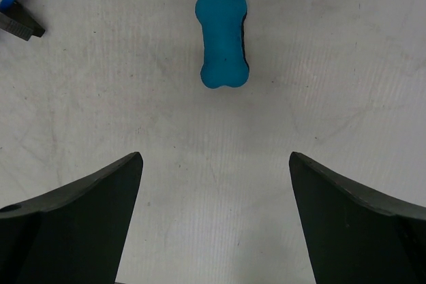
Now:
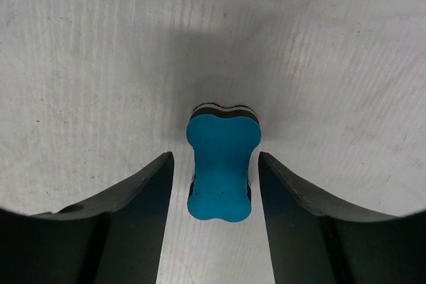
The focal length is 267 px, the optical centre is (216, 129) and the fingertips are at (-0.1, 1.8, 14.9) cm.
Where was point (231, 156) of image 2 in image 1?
[228, 25]
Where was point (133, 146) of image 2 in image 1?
[160, 42]
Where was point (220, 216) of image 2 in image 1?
[226, 83]
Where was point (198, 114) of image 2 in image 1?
out of view
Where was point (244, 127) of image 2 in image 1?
out of view
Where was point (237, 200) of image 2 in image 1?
[237, 64]
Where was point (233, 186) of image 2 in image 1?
[232, 52]
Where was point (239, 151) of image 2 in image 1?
[233, 19]
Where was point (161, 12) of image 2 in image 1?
out of view
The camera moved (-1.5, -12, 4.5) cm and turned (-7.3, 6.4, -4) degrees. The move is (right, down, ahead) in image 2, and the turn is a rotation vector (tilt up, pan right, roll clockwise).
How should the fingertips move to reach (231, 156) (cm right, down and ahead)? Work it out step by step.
In image 1: (228, 25)
Lens distortion: small
Without the rotation = (228, 25) rotated by (7.3, -6.4, 4) degrees = (207, -16)
Parallax in y = -16 - 156 = -172 px
Pixels from centre = -16 - 129 = -145 px
Depth = (focal length × move down - pixels from centre × move ahead) / parallax = (267 × (-12) - (-145) × 4.5) / (-172) = (-3204 - (-652.5)) / (-172) = -2551.5 / (-172) = 14.8 cm
Right of the camera = (x - centre x) × depth / focal length = (231 - 216) × 14.8 / 267 = 0.8 cm
Down from the camera = (y - centre y) × depth / focal length = (156 - 129) × 14.8 / 267 = 1.5 cm
Offset = (right, down, depth) - fingertips = (0.8, 1.5, 14.8) - (-0.1, 1.8, 14.9) = (0.9, -0.3, -0.1) cm
Between the fingers? yes
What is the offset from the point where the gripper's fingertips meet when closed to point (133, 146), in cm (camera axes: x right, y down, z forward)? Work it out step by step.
In image 1: (160, 42)
Lens distortion: small
Without the rotation = (160, 42) rotated by (7.3, -6.4, 4) degrees = (132, -6)
Parallax in y = -6 - 146 = -152 px
Pixels from centre = -6 - 129 = -135 px
Depth = (focal length × move down - pixels from centre × move ahead) / parallax = (267 × (-12) - (-135) × 4.5) / (-152) = (-3204 - (-607.5)) / (-152) = -2596.5 / (-152) = 17.1 cm
Right of the camera = (x - centre x) × depth / focal length = (133 - 216) × 17.1 / 267 = -5.3 cm
Down from the camera = (y - centre y) × depth / focal length = (146 - 129) × 17.1 / 267 = 1.1 cm
Offset = (right, down, depth) - fingertips = (-5.3, 1.1, 17.1) - (-0.1, 1.8, 14.9) = (-5.2, -0.7, 2.2) cm
Between the fingers? no
